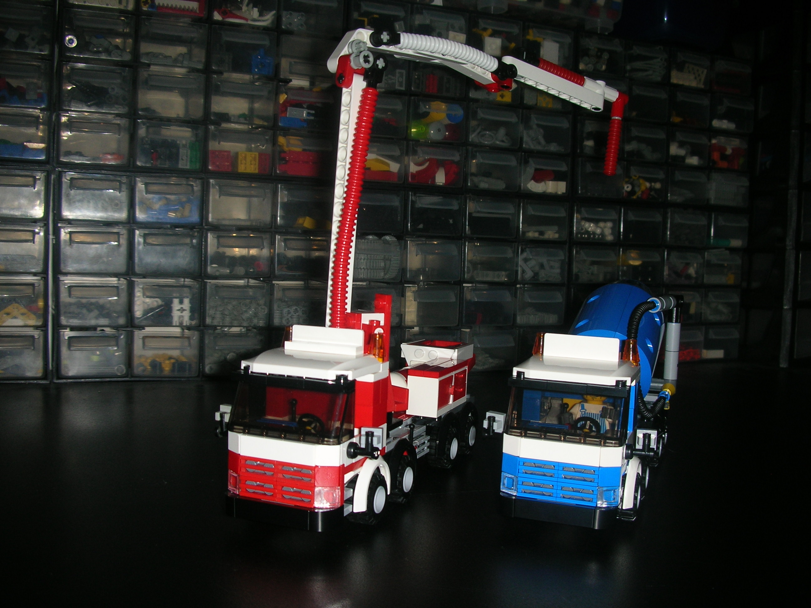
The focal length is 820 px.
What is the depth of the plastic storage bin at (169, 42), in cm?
68.4
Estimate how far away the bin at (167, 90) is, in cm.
75.0
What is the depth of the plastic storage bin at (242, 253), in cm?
71.8
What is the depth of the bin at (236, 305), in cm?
78.2
